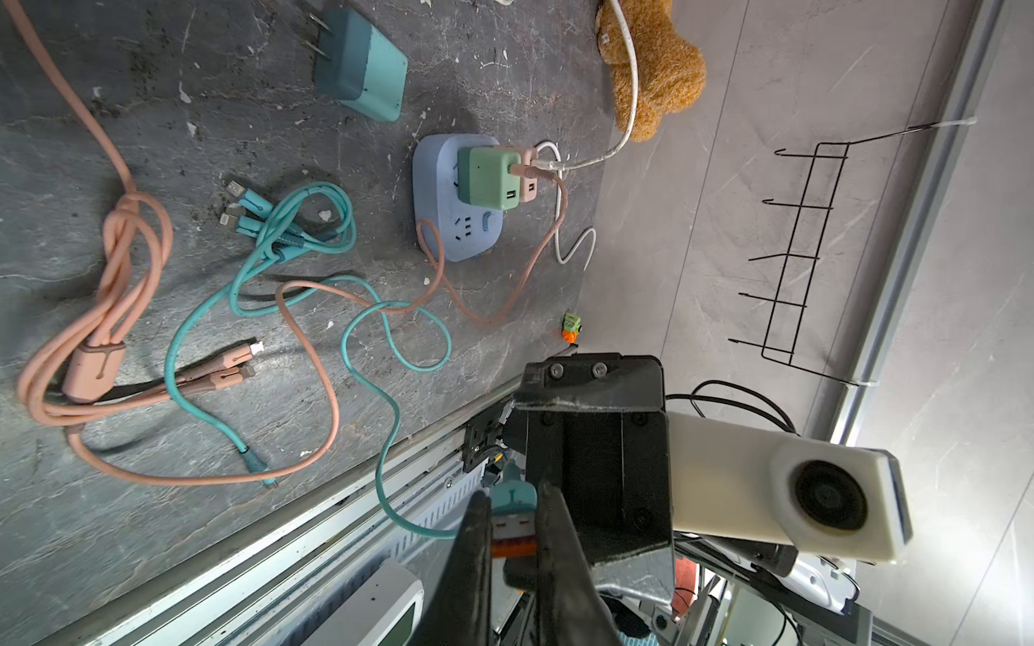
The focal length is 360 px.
Reading the picture as a north-up map, is the green adapter @ x=486, y=184 further north than the teal adapter @ x=361, y=68?
A) yes
B) no
B

With y measured upward from the image's bottom edge, is the y of the green adapter @ x=486, y=184 less than the y of the teal adapter @ x=361, y=68?
A) yes
B) no
A

